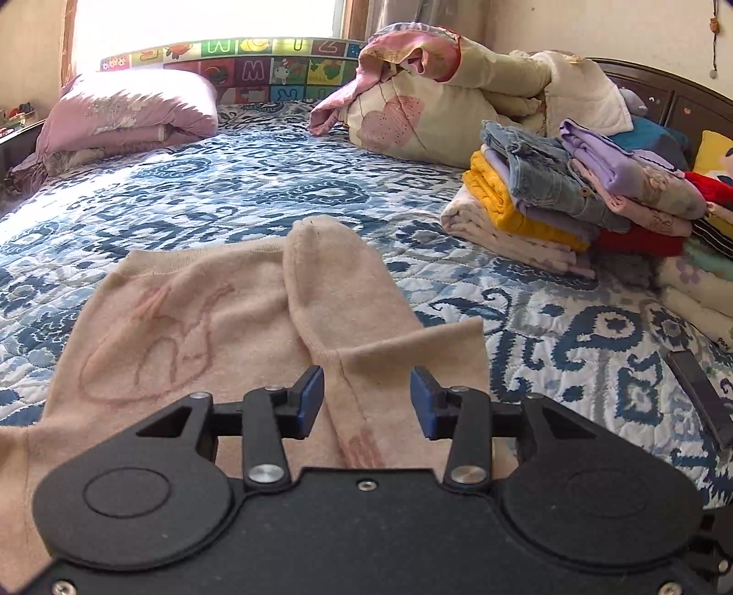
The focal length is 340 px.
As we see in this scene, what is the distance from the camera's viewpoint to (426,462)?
18.3 centimetres

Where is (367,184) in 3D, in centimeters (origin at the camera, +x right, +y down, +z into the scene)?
(-0.1, -21.9, 65.6)

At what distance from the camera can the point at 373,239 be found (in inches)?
18.00

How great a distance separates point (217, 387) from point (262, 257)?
18.0 centimetres

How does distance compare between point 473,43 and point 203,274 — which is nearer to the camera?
point 203,274

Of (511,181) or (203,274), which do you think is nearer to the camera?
(203,274)

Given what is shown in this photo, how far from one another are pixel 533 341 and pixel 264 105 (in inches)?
60.72

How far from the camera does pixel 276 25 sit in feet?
4.024

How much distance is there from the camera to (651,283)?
45.3 centimetres

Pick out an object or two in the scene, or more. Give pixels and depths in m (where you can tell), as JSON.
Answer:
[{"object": "dark wooden headboard", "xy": [664, 99]}, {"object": "blue patterned bedspread", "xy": [229, 192], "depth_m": 0.566}]

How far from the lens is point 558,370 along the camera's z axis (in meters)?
0.291

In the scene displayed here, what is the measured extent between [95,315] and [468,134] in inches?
32.98

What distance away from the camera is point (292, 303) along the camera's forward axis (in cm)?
30.0

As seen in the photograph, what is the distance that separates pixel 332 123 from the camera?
105.9cm

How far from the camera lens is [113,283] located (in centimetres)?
29.7

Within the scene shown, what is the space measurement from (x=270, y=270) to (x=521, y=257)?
35.3 centimetres

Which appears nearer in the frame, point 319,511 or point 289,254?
point 319,511

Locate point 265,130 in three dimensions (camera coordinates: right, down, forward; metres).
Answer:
(-0.377, -0.606, 1.114)
